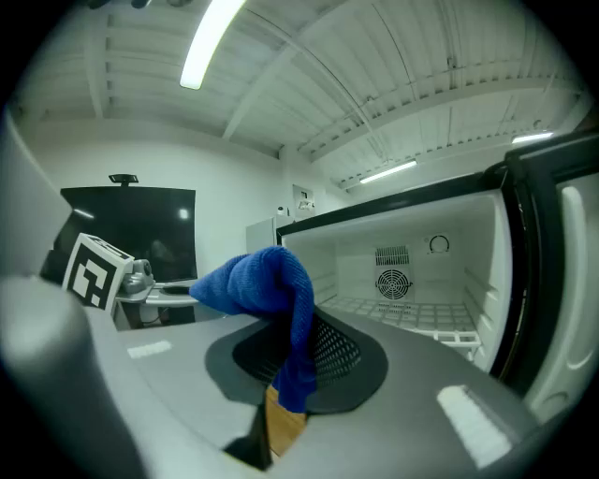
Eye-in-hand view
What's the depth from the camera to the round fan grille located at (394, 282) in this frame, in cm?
32

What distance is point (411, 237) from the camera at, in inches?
12

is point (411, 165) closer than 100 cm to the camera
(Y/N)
N

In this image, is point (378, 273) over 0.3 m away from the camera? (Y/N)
Y

